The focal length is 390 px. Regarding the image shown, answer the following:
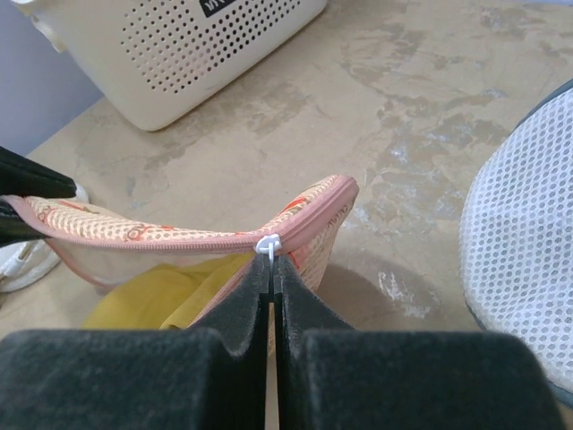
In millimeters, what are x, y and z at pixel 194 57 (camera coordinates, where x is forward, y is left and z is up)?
(474, 113, 194)

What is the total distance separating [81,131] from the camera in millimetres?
613

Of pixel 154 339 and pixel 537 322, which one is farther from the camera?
pixel 537 322

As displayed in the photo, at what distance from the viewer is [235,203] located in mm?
386

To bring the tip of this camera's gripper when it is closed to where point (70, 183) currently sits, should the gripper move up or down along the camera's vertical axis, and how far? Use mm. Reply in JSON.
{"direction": "up", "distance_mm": 35}

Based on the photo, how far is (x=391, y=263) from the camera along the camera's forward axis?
11.34 inches

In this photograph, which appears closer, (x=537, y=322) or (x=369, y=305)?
(x=537, y=322)

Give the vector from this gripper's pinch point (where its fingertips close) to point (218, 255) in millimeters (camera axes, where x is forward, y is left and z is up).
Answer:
(15, 23, 1)

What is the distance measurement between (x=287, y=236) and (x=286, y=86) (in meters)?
0.37

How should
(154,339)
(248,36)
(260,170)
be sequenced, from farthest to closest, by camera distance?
(248,36) > (260,170) > (154,339)

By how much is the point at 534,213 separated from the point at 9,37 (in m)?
0.73

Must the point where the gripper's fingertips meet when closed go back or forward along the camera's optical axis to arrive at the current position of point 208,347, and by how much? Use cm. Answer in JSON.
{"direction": "back", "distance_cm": 11.5}

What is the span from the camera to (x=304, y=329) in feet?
0.26

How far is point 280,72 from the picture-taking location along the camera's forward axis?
1.660ft

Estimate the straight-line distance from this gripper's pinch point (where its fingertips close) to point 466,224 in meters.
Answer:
0.13

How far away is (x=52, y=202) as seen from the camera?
188 millimetres

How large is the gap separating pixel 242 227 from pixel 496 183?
0.22m

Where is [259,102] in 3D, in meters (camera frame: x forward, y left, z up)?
(0.480, 0.034, 0.139)

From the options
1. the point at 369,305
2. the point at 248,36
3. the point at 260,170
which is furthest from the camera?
the point at 248,36

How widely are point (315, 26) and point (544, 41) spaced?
28.9 centimetres

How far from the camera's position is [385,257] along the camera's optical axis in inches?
11.54

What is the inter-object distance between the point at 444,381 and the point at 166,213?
0.41 metres

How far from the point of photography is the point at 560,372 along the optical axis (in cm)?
16.3

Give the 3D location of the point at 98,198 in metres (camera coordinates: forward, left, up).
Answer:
(0.479, 0.238, 0.021)

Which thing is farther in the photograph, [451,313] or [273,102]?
[273,102]

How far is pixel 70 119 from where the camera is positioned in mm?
678

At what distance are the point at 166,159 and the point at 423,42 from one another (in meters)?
0.33
